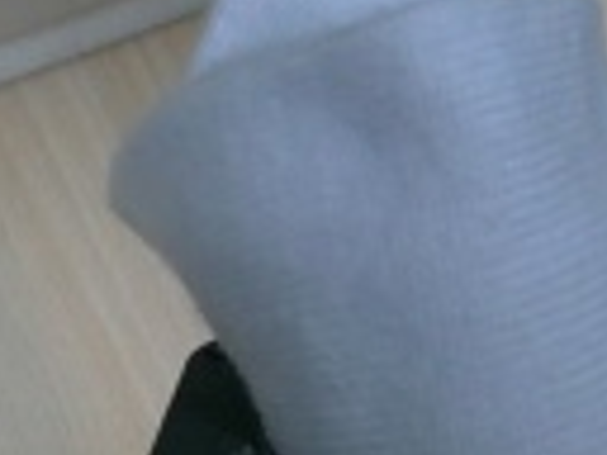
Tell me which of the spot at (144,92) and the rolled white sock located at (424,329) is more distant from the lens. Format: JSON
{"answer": "spot at (144,92)"}
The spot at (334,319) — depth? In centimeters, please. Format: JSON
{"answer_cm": 7.8}
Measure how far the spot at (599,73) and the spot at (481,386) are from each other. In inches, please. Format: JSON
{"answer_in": 1.1}
